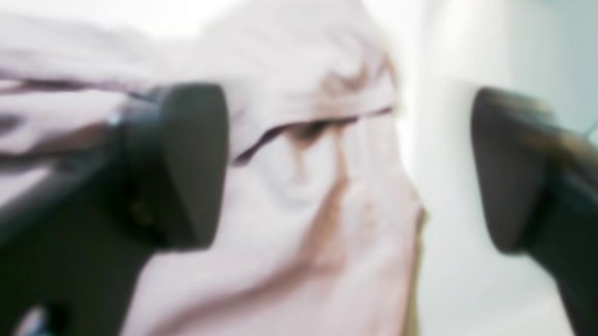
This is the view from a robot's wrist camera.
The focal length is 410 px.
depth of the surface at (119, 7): 14.7in
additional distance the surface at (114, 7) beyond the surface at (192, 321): 5.1in
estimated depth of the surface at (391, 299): 10.0in
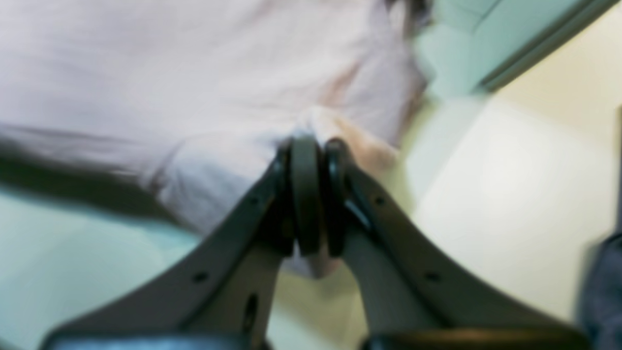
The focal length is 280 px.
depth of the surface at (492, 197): 12.2in
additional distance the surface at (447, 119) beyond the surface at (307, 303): 3.3in
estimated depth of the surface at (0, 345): 7.8in
